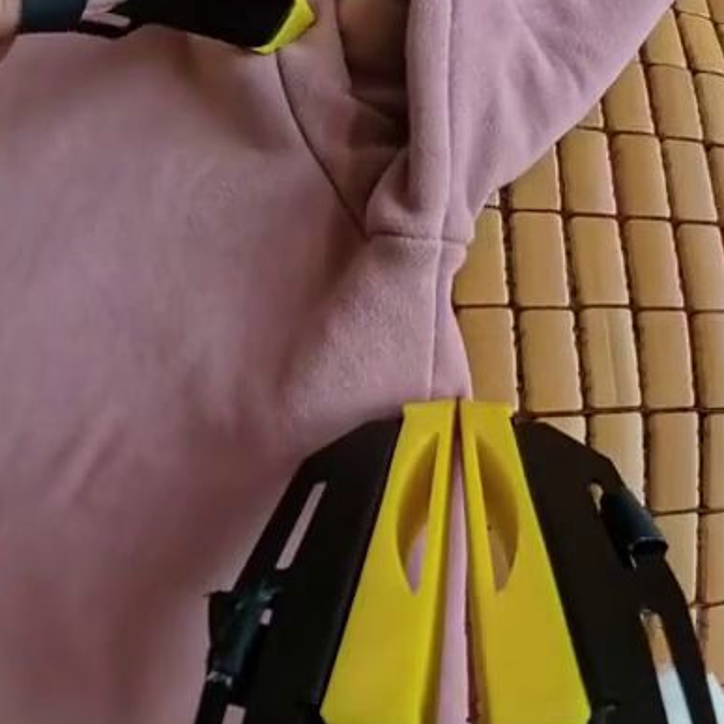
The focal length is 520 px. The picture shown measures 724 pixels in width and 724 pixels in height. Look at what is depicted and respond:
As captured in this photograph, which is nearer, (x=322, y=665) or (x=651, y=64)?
(x=322, y=665)

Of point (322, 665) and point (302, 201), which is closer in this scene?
point (322, 665)

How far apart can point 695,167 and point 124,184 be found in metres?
0.218

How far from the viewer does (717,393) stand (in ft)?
0.525

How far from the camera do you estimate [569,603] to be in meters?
0.065

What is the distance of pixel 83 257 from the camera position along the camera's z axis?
0.181 metres

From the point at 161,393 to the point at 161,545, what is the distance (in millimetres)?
50

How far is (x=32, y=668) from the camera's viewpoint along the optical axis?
6.64 inches

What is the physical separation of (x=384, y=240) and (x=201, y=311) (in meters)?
0.066

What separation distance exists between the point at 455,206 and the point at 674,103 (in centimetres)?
11.6

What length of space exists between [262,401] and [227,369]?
0.016 meters

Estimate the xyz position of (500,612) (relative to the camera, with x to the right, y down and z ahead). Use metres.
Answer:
(0.019, 0.035, 0.066)

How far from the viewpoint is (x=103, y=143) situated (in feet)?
0.607

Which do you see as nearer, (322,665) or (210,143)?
(322,665)

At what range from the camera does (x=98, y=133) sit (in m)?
0.186

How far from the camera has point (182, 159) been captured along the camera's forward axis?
0.178 metres

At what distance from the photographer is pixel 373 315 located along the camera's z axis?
0.151 metres

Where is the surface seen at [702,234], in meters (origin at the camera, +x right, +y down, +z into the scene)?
(0.127, -0.051, 0.168)

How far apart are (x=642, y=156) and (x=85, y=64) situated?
0.230 meters

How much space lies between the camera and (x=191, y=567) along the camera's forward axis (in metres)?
0.163

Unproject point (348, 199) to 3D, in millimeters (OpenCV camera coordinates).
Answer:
(-5, -51, 163)
